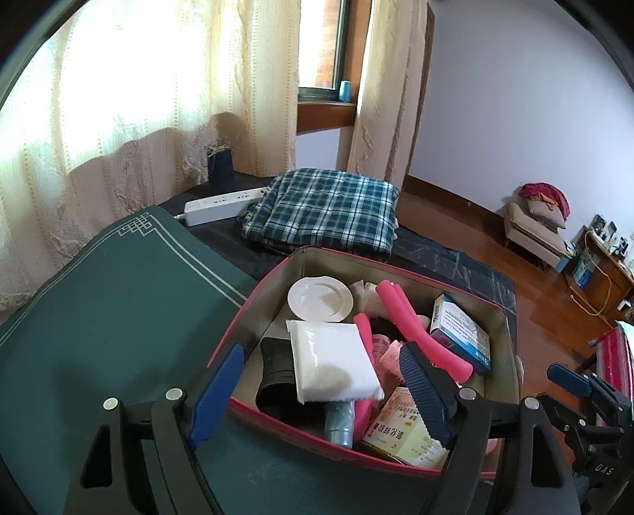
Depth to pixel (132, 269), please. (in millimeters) 278
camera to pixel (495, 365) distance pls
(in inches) 7.7
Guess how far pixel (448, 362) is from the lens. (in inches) 6.5
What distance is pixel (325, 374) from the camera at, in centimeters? 14.0
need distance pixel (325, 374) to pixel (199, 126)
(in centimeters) 52.7
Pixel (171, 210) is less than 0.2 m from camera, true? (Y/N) N.
